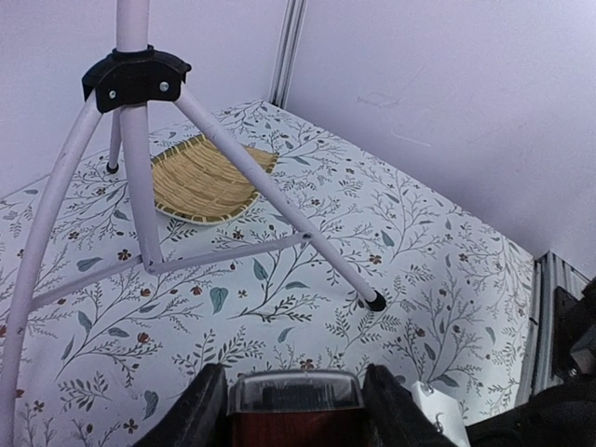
Pulling the woven straw tray seen at (199, 188) toward the side edge of the photo it's closest to: left or right?
(A) right
(B) left
(B) left
For someone behind the camera facing the same way, is the woven straw tray seen at (199, 188) on their left-hand side?
(A) yes
(B) no
(A) yes
